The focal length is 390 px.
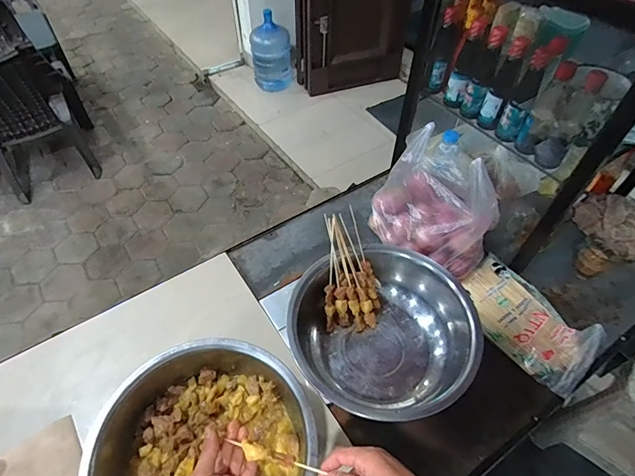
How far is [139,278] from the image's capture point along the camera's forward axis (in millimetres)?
1850

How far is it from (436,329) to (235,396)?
356 mm

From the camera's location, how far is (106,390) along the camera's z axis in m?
0.68

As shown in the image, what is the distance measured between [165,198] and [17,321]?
2.966 ft

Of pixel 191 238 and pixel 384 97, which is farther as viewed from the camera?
pixel 384 97

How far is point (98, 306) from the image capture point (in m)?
1.80

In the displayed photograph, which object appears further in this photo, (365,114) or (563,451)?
(365,114)

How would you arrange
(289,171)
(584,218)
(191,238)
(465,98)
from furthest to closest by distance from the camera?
(289,171) > (191,238) > (584,218) > (465,98)

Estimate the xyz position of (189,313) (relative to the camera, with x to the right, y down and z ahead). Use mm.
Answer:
(-254, 149, 771)

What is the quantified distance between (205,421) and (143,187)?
6.365 ft

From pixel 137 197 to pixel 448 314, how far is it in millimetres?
2000

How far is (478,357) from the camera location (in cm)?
59.6

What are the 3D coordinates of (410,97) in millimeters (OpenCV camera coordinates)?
(197, -300, 844)

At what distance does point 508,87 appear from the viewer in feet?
2.17

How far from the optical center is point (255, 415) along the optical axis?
612mm

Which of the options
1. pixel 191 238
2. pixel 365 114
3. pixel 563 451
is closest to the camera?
pixel 563 451

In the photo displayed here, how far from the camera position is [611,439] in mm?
1442

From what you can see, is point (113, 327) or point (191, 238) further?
point (191, 238)

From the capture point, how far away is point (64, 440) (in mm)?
613

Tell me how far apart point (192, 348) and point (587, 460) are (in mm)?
1384

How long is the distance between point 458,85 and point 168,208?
5.855 feet

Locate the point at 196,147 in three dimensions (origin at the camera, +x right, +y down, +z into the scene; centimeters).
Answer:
(-76.8, -57.1, 244.5)

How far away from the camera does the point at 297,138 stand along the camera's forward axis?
239.5cm
